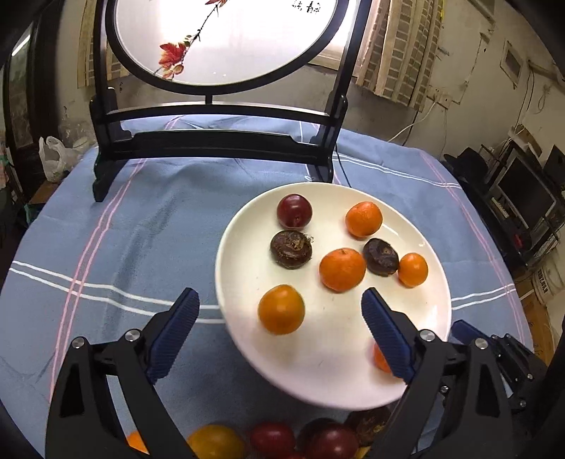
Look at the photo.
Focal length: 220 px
In this picture, how far from the camera is the red plum at x=294, y=211?
(1) 22.6cm
(2) 38.5cm
1
how far away is the orange at x=281, y=309 from the camera in this shot
(1) 31.1cm
(2) 63.1cm
(3) 15.3cm
(4) 128.1cm
3
Which has the larger depth value, the white plate at x=318, y=353 or the black-framed round painted screen at x=212, y=141?
(1) the white plate
(2) the black-framed round painted screen
2
Roughly how far is pixel x=357, y=101 from the black-framed round painted screen at x=212, y=141 in the actual scene?
(1) 87.4cm
(2) 187.8cm
1
Do you think pixel x=204, y=369 or pixel x=357, y=101 is closer to the camera?
(1) pixel x=357, y=101
(2) pixel x=204, y=369
2
Can you tell if pixel x=188, y=372 is closer to the camera than pixel x=443, y=164?
(1) Yes
(2) No
1
